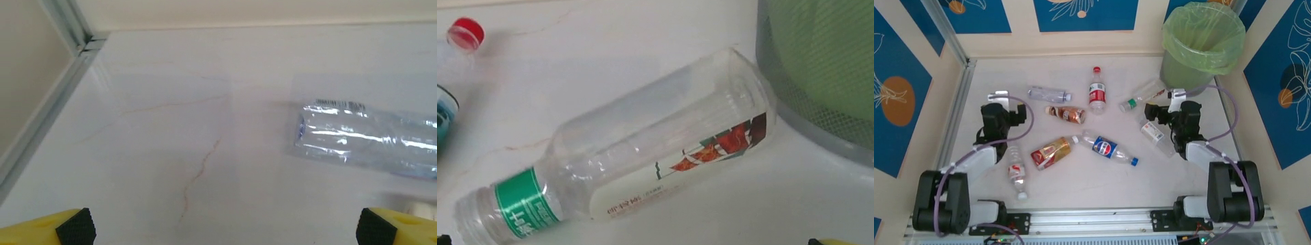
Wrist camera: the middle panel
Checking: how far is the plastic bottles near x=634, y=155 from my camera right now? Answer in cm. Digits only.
20.4
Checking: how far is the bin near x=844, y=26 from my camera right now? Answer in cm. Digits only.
18.3
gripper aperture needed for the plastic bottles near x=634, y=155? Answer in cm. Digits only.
6.6
